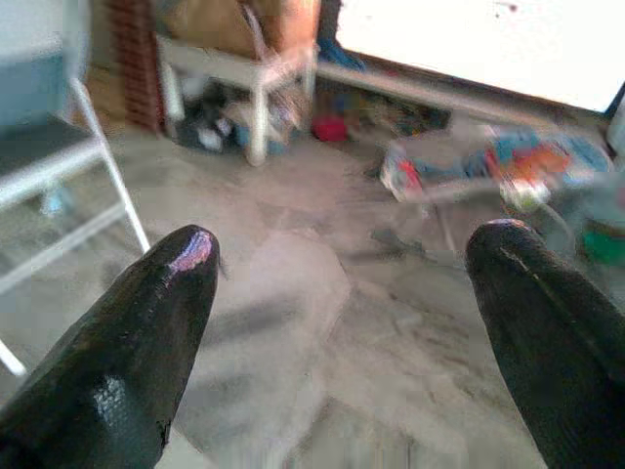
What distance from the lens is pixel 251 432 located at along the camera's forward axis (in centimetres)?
81.2

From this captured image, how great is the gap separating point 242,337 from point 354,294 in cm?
33.8

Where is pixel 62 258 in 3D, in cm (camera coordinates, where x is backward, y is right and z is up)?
(-111.0, -70.5, -8.1)

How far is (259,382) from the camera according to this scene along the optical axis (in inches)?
35.02

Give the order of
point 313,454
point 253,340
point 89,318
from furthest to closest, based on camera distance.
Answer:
point 253,340, point 313,454, point 89,318

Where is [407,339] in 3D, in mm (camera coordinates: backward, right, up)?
(-1019, 242, -283)

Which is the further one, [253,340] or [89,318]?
[253,340]

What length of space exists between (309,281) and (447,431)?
505 mm

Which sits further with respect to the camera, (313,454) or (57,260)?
(57,260)

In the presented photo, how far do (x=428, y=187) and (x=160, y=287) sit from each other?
130.4cm

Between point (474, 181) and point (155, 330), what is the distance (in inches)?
56.57

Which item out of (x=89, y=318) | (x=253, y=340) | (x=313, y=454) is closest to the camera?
(x=89, y=318)

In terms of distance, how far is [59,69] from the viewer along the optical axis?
2.748 ft

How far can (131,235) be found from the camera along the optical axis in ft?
3.957

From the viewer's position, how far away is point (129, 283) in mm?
71

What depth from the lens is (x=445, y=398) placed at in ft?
2.985

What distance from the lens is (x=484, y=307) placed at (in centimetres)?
9.9

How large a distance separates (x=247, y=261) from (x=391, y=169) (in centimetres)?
55.4

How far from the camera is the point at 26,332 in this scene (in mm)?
911

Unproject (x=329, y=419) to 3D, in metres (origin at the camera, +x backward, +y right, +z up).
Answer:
(-0.848, 0.034, -0.407)

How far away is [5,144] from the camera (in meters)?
0.817

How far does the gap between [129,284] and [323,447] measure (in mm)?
857

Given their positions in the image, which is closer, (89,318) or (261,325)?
(89,318)
